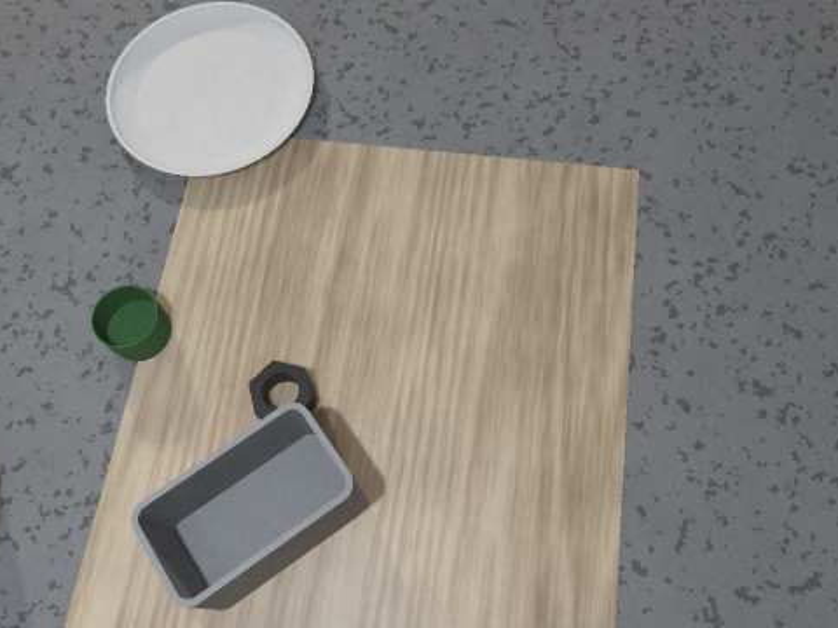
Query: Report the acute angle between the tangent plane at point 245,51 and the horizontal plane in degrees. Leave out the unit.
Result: 0
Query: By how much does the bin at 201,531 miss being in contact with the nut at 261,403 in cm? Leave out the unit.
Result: 0.5
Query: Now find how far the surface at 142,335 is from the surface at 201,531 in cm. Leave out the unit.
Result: 14.3
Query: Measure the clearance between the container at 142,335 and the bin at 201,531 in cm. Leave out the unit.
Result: 10.6
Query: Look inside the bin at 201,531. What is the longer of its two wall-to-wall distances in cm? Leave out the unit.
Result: 11.0
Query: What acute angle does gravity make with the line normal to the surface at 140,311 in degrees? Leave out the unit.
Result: 1
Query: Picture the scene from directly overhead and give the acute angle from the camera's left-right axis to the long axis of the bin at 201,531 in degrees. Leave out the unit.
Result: 35
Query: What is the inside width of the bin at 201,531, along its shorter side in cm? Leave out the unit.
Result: 5.9
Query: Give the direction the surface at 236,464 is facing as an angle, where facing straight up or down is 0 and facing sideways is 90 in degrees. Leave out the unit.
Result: 90
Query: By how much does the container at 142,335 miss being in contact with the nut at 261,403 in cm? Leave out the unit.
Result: 7.4
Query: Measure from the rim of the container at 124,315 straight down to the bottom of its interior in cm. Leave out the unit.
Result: 2.4
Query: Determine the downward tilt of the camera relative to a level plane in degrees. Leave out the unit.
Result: 68
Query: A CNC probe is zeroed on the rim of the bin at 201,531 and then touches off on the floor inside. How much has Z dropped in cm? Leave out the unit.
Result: 6.5
